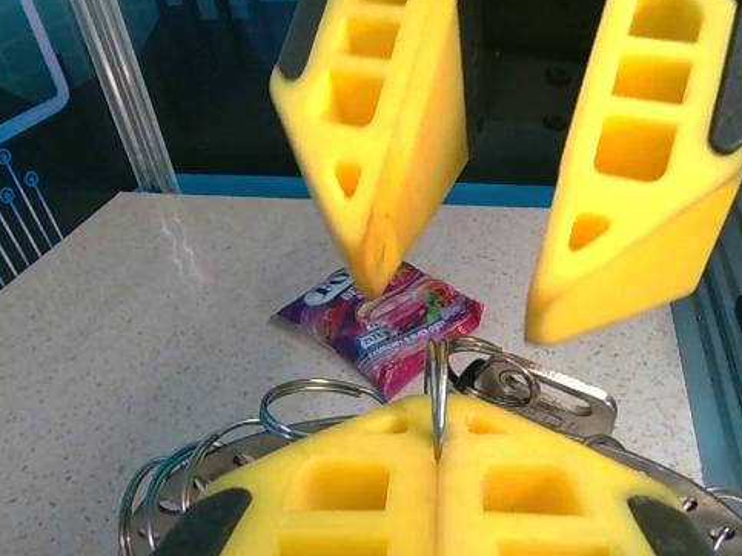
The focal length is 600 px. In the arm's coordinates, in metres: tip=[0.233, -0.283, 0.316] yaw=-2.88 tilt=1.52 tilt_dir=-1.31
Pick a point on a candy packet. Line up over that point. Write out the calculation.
Candy packet: pixel (380, 334)
Spot straight below the gripper: below the image
Offset right in the image ≈ -0.074 m
Offset up in the image ≈ 0.322 m
Image right, in the arm's axes = (cos(yaw), sin(yaw)) = (cos(-2.88), sin(-2.88)) = (-0.966, -0.259)
Image up, in the arm's axes = (-sin(yaw), cos(yaw)) = (0.259, -0.966)
Move = offset right * image right + offset up * image up = -0.074 * (-0.966, -0.259) + 0.322 * (0.259, -0.966) = (0.155, -0.292) m
Target = tip + move = (0.233, -0.283) + (0.155, -0.292) = (0.388, -0.575) m
Length of the move = sqrt(0.155^2 + (-0.292)^2) = 0.331 m
Lined up before the move (within 0.02 m)? 0.331 >= 0.02, so no
